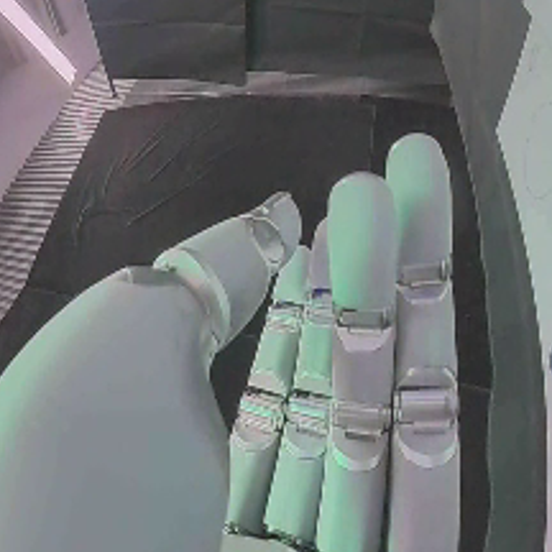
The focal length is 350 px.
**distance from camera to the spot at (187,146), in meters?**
1.171 m

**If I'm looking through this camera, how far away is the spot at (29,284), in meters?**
0.989 m

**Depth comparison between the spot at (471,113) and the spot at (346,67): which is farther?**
the spot at (346,67)

